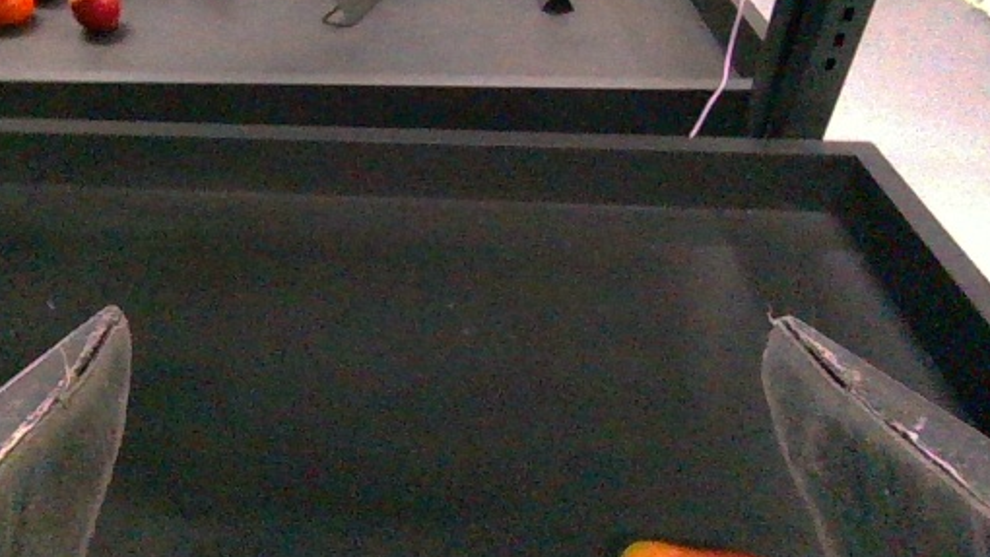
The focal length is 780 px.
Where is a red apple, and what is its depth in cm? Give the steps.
Pixel: (96, 2)
Endpoints: (72, 7), (121, 7)
Size in the image = 121 - 72 = 49 px
Real size ≈ 6.7 cm
Depth = focal length * real size / size in the image = 780 * 6.7 / 49 = 106.7 cm
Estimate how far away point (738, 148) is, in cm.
77.9
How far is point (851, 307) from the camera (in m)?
0.682
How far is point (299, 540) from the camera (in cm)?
50.3
